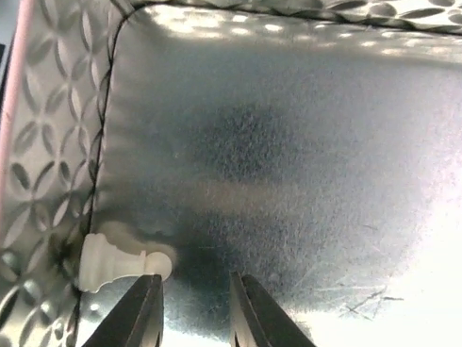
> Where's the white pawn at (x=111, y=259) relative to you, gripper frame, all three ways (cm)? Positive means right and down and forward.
-2.4, -0.3, 1.1
